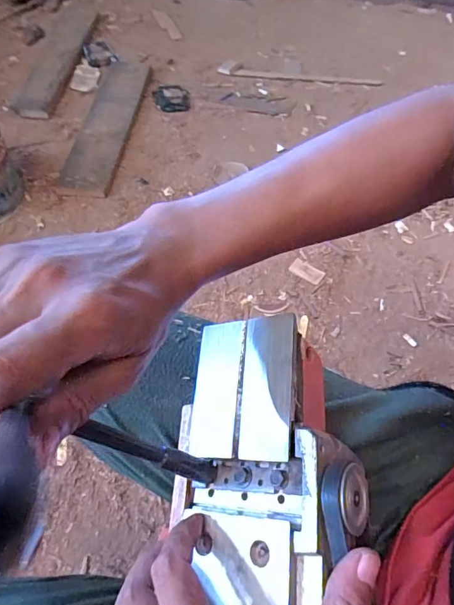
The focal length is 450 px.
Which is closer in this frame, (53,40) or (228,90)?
(228,90)

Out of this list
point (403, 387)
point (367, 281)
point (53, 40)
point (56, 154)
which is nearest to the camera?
point (403, 387)

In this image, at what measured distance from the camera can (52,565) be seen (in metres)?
0.602

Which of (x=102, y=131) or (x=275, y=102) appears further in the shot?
(x=275, y=102)

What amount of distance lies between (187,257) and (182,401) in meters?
0.147

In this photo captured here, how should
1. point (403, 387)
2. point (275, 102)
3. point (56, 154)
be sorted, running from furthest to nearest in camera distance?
point (275, 102) → point (56, 154) → point (403, 387)

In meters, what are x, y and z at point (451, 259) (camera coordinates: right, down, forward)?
(0.476, -0.092, 0.940)

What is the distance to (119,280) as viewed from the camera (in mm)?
187

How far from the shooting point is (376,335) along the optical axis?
82.0 centimetres

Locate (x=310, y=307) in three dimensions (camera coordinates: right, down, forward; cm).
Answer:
(15.7, 0.9, 84.0)

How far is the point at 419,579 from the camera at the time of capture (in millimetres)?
298

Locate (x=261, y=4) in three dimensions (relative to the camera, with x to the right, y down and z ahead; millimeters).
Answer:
(133, -1168, 1739)

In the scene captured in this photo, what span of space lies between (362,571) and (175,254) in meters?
0.181

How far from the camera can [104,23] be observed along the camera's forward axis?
155.6 cm

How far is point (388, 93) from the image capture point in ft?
4.609

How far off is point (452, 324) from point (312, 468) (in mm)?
706

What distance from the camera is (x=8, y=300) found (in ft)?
0.545

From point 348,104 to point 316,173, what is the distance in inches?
48.16

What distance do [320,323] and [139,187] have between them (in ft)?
1.710

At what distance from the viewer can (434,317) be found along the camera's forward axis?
2.771 ft

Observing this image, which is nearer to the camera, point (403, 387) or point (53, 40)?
point (403, 387)

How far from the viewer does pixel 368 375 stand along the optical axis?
0.772m

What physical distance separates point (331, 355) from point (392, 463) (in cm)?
44.9
